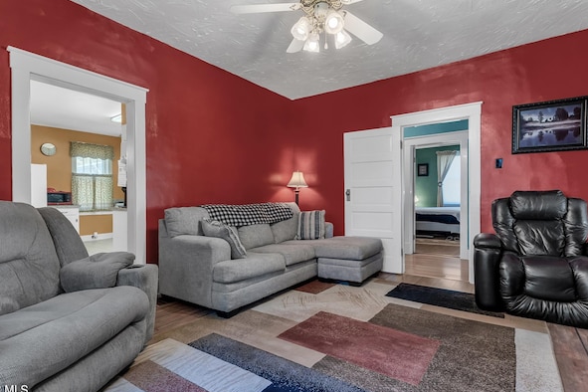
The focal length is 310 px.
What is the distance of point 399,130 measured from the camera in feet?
13.8

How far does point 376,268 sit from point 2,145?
3.88 meters

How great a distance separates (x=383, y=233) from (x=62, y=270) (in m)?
3.57

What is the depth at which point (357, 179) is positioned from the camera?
453 centimetres

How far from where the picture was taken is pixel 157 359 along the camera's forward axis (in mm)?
1989

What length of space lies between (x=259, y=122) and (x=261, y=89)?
1.63 feet

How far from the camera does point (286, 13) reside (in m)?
2.69

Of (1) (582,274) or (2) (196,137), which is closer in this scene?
(1) (582,274)

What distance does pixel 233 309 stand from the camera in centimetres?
269

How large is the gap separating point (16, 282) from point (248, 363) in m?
1.41

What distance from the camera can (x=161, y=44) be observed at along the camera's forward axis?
325cm

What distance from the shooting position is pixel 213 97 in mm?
3845

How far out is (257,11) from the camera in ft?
7.20

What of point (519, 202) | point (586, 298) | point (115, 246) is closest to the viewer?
point (586, 298)

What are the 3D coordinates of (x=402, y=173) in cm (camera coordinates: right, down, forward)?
(146, -30, 420)

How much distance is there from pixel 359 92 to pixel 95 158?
21.4 feet

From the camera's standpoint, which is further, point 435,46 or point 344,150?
point 344,150

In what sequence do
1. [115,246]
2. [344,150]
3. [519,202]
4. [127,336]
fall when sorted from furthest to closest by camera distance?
[344,150]
[115,246]
[519,202]
[127,336]

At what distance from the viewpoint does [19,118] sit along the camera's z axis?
233cm

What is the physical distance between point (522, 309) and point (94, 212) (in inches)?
317

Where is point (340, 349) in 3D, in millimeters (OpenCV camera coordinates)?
(318, 1043, 2115)

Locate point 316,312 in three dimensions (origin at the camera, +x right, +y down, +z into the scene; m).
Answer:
(0.21, 1.05, 2.80)

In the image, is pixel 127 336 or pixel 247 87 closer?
pixel 127 336
